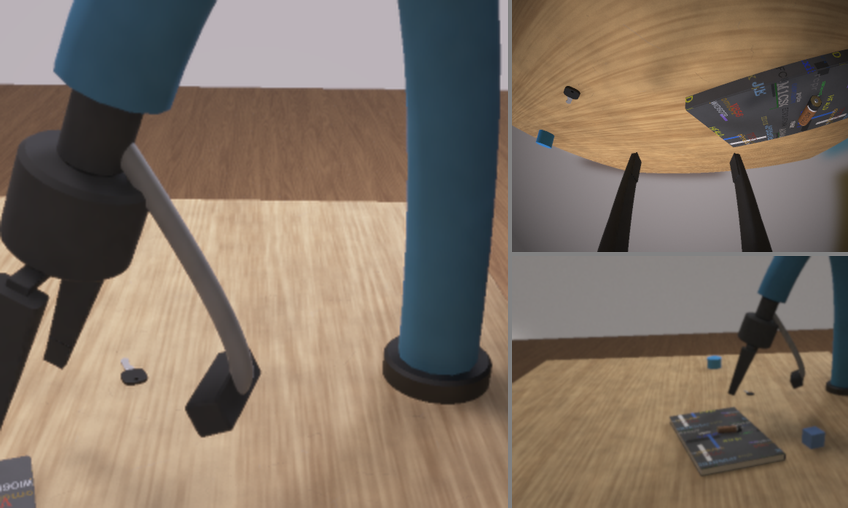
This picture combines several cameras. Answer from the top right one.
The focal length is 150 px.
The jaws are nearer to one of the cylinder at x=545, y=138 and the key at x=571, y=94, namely the key.
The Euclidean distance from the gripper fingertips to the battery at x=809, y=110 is 139 millimetres.
